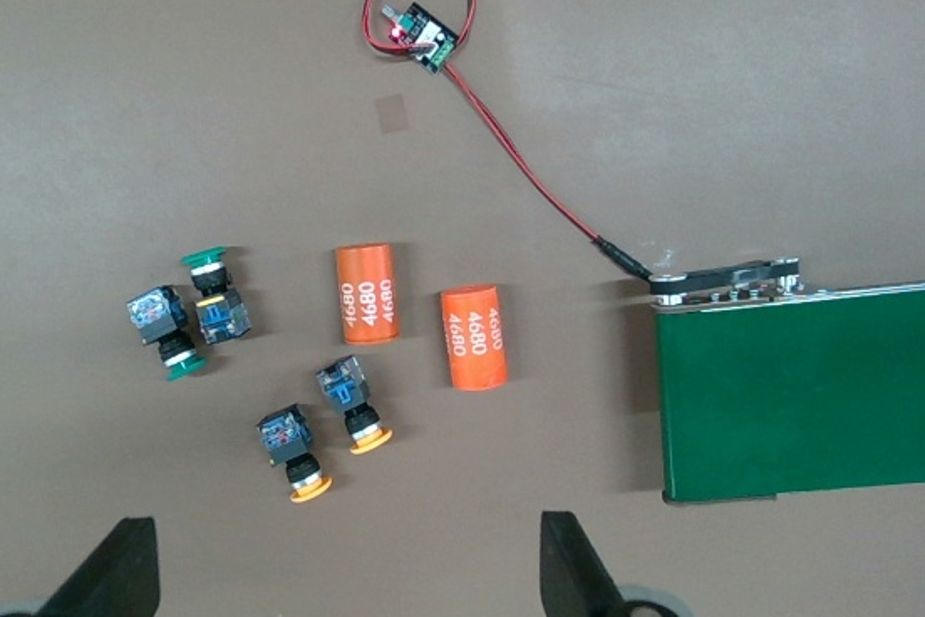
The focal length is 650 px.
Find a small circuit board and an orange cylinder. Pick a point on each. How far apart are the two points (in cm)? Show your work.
Small circuit board: pixel (416, 25), depth: about 52.4 cm
Orange cylinder: pixel (468, 309), depth: about 51.7 cm
Difference in the image plane: about 23.2 cm
Depth difference = 52.4 - 51.7 = 0.7 cm
Total distance = sqrt(difference in the image plane^2 + depth difference^2) = sqrt(23.2^2 + 0.7^2) = 23.2 cm
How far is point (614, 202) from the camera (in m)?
0.54
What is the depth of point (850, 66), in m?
0.51
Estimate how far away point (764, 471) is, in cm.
48.9
